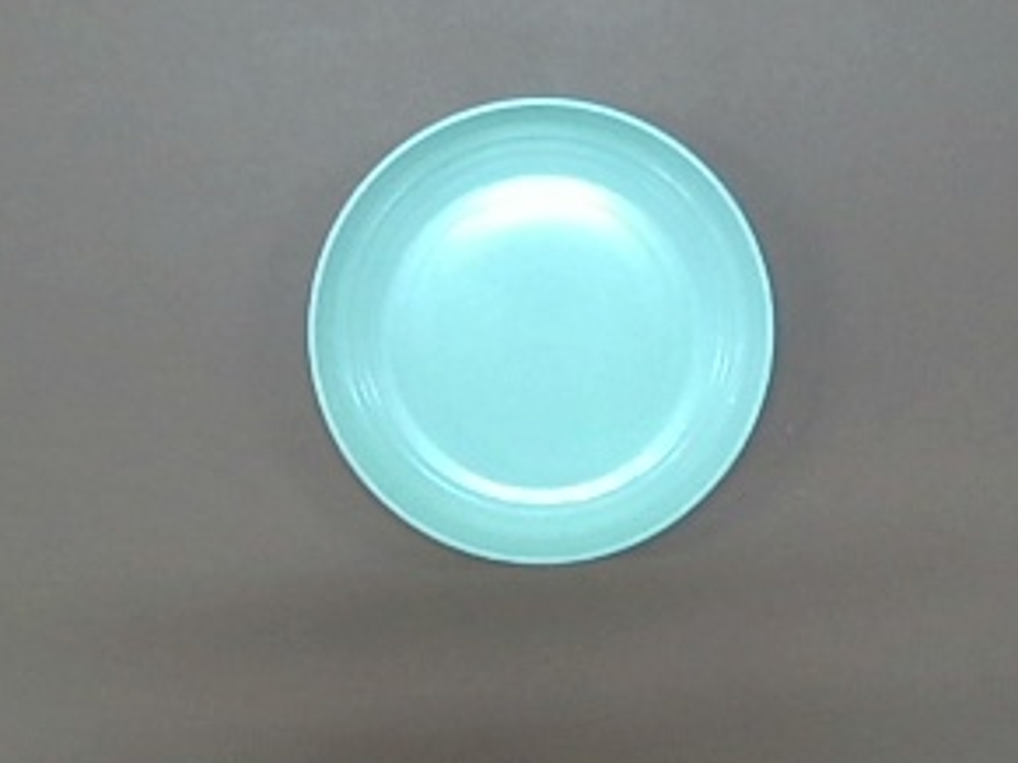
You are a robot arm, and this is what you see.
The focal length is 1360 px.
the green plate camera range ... 59.6 cm
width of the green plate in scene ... 19.7 cm
